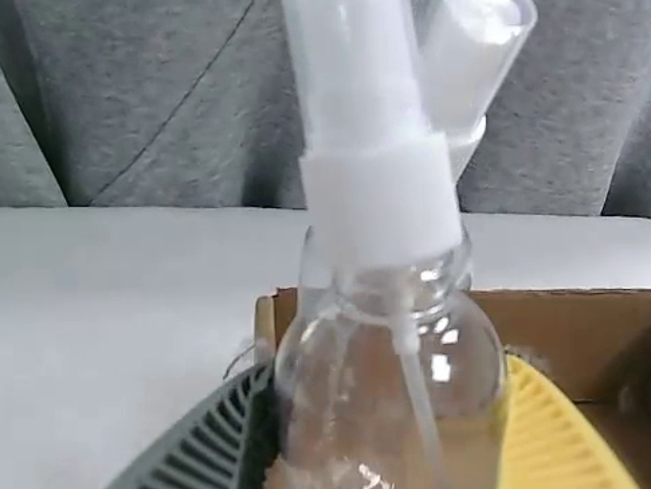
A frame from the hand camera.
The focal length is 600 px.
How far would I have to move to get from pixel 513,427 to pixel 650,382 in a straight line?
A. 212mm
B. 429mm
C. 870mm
A

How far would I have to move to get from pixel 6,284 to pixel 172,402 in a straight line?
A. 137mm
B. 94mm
A

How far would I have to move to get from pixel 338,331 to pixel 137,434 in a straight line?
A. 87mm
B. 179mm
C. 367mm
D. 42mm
B

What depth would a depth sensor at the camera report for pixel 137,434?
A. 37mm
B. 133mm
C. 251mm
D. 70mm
C

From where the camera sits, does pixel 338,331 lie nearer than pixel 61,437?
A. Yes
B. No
A

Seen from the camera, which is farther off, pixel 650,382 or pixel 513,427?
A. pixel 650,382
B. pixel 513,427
A

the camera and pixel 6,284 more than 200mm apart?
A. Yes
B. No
A

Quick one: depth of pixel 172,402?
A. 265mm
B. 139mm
A

